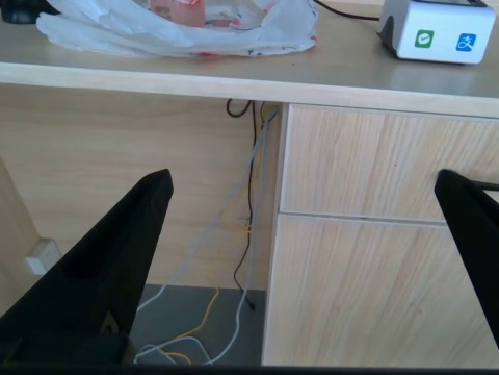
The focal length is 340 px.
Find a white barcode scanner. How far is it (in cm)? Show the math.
Location: (438, 29)
Edges: (377, 32), (492, 32)
Span in the image = 492 − 377 = 115 px
True span ≈ 12.9 cm
Depth = focal length × true span ÷ span in the image = 340 × 12.9 ÷ 115 = 38.1 cm
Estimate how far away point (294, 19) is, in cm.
36.6
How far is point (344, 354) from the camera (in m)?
0.58
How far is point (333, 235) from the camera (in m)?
0.41
